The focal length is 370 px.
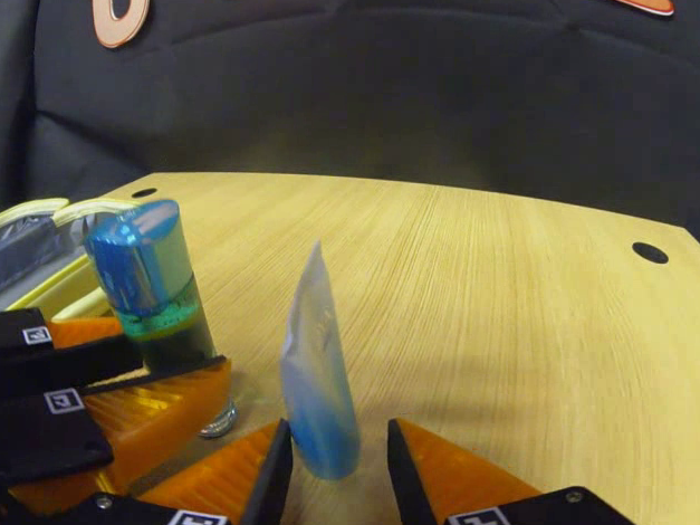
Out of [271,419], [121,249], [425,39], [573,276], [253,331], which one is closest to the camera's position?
[121,249]

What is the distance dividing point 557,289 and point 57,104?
113.1 centimetres

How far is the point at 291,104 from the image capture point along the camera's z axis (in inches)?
19.48

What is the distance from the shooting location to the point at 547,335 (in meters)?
0.237

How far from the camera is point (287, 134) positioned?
535 mm

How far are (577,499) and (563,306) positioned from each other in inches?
9.35

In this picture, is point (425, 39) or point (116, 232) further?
point (425, 39)

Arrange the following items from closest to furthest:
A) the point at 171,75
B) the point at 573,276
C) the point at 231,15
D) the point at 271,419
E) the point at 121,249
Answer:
the point at 121,249, the point at 271,419, the point at 573,276, the point at 231,15, the point at 171,75

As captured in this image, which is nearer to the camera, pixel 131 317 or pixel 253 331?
pixel 131 317

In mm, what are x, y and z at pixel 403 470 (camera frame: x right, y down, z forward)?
(19, 80, 102)

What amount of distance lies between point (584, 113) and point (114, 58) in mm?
846

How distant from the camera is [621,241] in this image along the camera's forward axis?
1.156 ft

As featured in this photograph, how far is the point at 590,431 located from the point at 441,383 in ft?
0.353

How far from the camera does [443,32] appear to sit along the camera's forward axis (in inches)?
13.85

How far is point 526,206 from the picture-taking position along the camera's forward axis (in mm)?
444

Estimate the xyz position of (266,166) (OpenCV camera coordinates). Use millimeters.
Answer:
(-144, -189, 591)

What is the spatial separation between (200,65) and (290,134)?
0.729 ft

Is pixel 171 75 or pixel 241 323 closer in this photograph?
pixel 241 323

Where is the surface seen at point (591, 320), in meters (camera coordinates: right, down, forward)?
(0.201, 0.052, 0.245)

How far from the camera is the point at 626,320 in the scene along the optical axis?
239 mm

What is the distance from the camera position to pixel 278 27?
0.408 m

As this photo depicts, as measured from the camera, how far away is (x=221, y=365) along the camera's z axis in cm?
15.0

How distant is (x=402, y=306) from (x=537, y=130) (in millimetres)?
338
